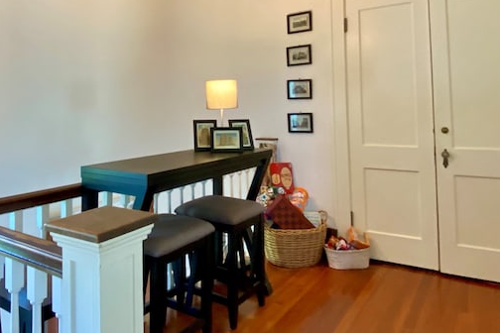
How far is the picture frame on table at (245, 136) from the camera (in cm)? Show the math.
Edges: (238, 119), (244, 149)
Actual size: about 20.6 cm
Apparent size = sqrt((244 - 238)^2 + (149 - 119)^2) = 31 px
Focal length: about 380 px
Depth = focal length * actual size / apparent size = 380 * 20.6 / 31 = 252.5 cm
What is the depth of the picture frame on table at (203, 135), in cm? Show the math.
Edges: (204, 119), (204, 151)
Actual size: about 21.1 cm
Apparent size = 151 - 119 = 32 px
Depth = focal length * actual size / apparent size = 380 * 21.1 / 32 = 250.6 cm
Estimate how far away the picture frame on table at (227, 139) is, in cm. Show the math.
Edges: (211, 139), (241, 139)
Actual size: about 19.8 cm
Apparent size = 241 - 211 = 30 px
Depth = focal length * actual size / apparent size = 380 * 19.8 / 30 = 250.8 cm
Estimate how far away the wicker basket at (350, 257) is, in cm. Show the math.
Edges: (326, 257), (370, 258)
Actual size: about 34.0 cm
Apparent size = sqrt((370 - 326)^2 + (258 - 257)^2) = 44 px
Depth = focal length * actual size / apparent size = 380 * 34.0 / 44 = 293.6 cm
